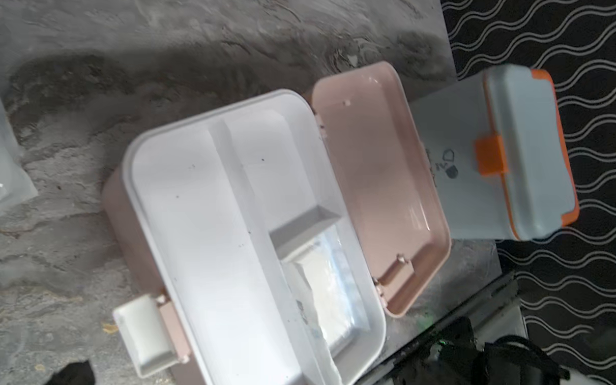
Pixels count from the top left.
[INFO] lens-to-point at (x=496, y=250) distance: 77.0 cm
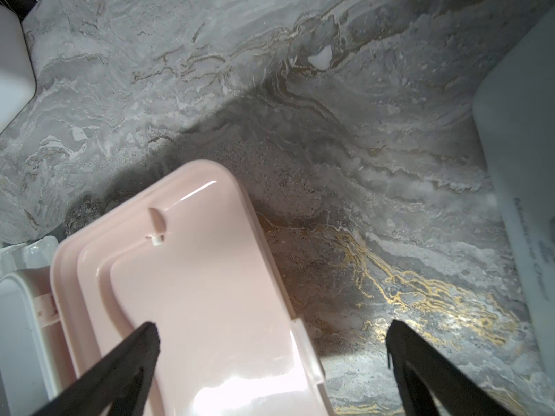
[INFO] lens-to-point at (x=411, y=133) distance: 18.4 cm
